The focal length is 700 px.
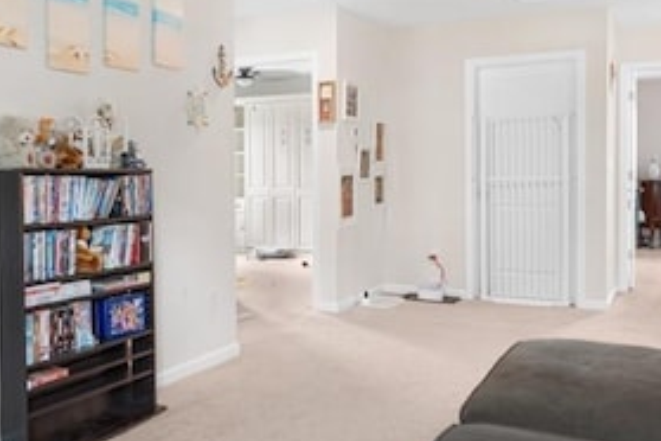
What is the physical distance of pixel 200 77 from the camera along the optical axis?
13.5ft

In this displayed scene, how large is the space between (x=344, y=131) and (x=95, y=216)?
3225mm

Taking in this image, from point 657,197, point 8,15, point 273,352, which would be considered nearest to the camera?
point 8,15

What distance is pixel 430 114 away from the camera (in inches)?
272

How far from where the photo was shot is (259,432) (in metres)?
3.25

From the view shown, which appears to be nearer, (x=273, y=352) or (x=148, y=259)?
(x=148, y=259)

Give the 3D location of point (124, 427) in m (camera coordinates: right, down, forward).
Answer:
(-0.96, 0.96, 3.18)

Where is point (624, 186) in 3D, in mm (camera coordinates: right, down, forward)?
(2724, -349, 7284)

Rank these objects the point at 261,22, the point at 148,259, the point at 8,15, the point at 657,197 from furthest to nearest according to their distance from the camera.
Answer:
the point at 657,197
the point at 261,22
the point at 148,259
the point at 8,15

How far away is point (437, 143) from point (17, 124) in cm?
472

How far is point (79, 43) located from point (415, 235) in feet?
14.6

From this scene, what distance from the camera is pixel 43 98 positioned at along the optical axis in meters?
3.00

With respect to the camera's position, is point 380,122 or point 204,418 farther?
point 380,122

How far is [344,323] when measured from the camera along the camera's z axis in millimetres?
5552

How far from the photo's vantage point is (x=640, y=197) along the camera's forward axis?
1086 centimetres

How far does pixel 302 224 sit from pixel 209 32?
5520 millimetres

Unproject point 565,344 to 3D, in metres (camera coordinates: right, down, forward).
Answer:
(0.91, 0.49, 3.07)

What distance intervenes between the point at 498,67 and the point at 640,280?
2899 mm

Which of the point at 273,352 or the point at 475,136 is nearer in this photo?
the point at 273,352

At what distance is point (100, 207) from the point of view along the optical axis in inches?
124

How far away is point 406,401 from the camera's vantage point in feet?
12.4

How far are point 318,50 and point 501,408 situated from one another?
4.09 m

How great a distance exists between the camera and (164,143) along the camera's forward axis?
3.82 m
